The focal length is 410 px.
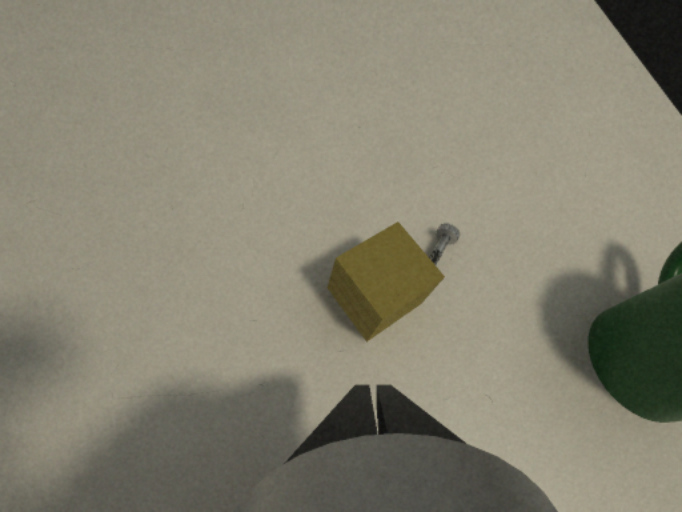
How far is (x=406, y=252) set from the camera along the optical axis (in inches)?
8.40

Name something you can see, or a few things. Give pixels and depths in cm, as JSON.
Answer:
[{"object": "block", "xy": [382, 280], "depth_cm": 20.4}, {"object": "bolt", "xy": [444, 239], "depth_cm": 25.5}]

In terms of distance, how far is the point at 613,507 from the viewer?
8.16 inches

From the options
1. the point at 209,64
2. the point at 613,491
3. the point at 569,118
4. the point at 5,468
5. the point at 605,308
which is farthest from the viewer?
the point at 569,118

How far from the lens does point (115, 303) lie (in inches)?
8.62

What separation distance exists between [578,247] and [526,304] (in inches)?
2.52

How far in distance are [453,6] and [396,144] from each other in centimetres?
19.1

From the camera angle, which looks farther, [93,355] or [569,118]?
[569,118]

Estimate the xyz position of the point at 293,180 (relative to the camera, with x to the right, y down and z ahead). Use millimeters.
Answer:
(-31, -49, 272)

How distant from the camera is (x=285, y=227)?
0.26 metres

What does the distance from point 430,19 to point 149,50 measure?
24.1cm

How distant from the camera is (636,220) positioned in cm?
29.8

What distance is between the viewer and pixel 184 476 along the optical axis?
0.19 meters

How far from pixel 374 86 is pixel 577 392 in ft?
0.83

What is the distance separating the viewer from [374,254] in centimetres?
21.0

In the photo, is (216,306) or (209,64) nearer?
(216,306)

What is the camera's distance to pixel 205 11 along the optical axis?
33.7 cm

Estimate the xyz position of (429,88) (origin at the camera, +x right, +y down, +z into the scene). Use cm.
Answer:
(7.1, -13.4, 33.2)
